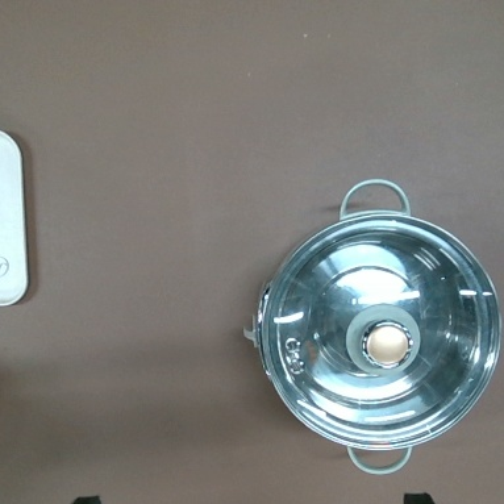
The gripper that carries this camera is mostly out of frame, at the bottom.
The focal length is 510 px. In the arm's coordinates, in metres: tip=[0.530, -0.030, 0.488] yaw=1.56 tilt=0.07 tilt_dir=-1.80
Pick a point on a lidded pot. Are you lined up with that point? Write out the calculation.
Lidded pot: at (386, 342)
Where the gripper would land: (297, 340)
Gap right in the picture: about 0.084 m
Gap up in the picture: about 0.005 m
Picture right, in the arm's axes = (cos(yaw), sin(yaw)) = (cos(1.56), sin(1.56)) = (0.011, 1.000)
Picture up, in the arm's axes = (-sin(yaw), cos(yaw)) = (-1.000, 0.011)
Move = gap right * picture right + gap up * picture up = 0.084 * (0.011, 1.000) + 0.005 * (-1.000, 0.011) = (-0.004, 0.084) m
Target = tip + move = (0.530, -0.030) + (-0.004, 0.084) = (0.526, 0.054) m
Distance to move = sqrt((-0.004)^2 + 0.084^2) = 0.084 m
Lined up (within 0.02 m)? 0.084 >= 0.02, so no
